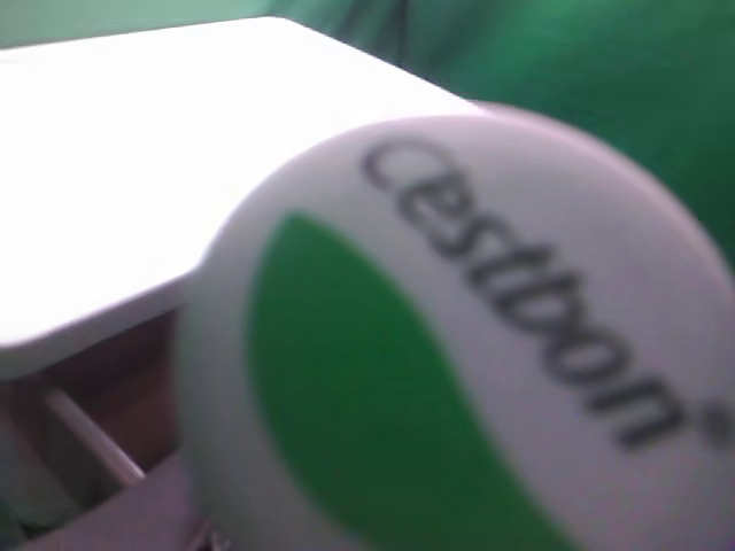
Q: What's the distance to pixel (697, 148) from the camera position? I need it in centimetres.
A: 52.6 centimetres
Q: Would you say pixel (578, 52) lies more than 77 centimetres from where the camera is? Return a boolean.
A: false
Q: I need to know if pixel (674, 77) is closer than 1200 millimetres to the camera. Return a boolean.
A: true
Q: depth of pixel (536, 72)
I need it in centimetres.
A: 58.8 centimetres
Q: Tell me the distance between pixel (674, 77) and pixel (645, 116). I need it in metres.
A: 0.041 metres
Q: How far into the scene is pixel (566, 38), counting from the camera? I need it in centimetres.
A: 55.7 centimetres
